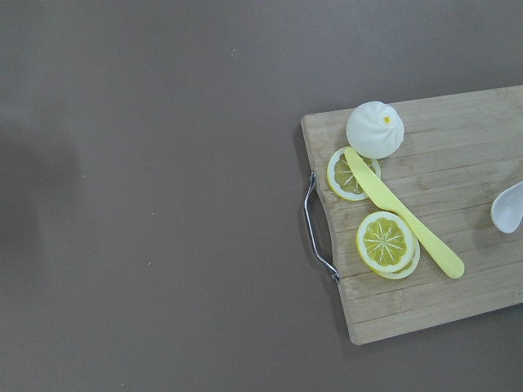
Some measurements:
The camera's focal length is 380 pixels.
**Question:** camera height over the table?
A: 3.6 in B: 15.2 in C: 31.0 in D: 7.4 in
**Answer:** B

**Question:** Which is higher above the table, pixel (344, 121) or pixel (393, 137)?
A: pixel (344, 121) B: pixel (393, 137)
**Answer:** B

